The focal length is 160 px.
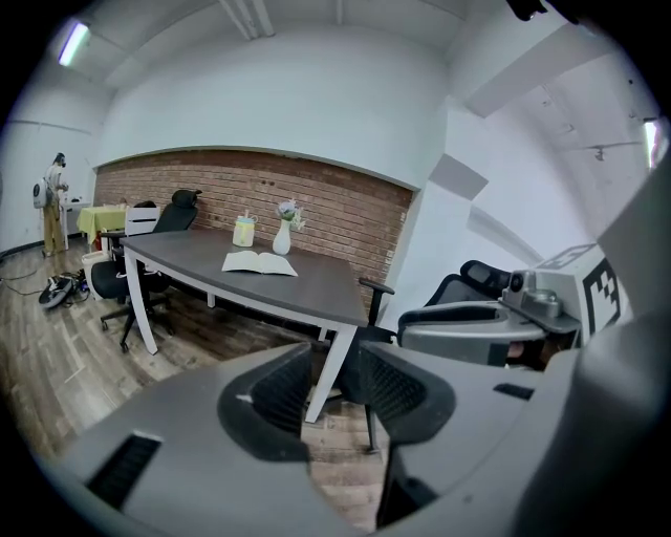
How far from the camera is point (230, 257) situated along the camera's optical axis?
0.620 m

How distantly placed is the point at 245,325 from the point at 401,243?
4.829 ft

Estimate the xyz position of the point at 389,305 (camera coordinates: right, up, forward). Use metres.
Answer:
(0.389, -0.280, 1.114)

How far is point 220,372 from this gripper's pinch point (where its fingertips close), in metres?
0.084

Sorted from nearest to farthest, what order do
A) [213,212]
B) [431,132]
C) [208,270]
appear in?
[208,270] → [431,132] → [213,212]

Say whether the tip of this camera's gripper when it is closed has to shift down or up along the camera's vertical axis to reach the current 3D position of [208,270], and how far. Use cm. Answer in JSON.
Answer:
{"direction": "up", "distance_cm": 4.5}

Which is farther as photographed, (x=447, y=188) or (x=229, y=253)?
(x=447, y=188)

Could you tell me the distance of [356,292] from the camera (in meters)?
0.662

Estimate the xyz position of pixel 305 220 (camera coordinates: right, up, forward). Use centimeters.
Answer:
(-23.5, 35.8, 116.2)

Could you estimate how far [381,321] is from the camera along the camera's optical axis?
1.143 metres

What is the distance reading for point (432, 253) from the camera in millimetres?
1011

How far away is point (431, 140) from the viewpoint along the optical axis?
2.787 ft

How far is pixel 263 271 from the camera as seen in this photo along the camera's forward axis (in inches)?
22.58

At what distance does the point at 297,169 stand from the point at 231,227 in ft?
2.360

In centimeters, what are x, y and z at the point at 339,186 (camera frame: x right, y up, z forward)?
(1.9, 60.8, 109.8)

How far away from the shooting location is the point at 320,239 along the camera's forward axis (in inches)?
47.04

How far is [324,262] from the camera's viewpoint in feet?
3.250

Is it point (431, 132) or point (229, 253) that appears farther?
point (431, 132)

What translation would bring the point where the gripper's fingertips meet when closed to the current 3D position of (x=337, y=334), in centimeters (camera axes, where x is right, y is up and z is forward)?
(-0.6, -16.5, 38.6)

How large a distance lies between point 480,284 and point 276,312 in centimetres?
104.6

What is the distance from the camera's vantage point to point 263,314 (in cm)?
135.3

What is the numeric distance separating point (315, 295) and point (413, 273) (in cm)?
80.6

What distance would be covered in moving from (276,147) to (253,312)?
1.380 meters

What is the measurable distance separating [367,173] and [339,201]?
0.951 ft

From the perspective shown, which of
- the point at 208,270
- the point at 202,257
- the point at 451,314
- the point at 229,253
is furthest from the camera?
the point at 229,253

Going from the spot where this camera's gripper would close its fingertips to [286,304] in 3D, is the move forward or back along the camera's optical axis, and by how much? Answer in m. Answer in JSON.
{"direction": "forward", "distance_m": 0.329}

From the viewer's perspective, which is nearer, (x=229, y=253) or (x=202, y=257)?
(x=202, y=257)
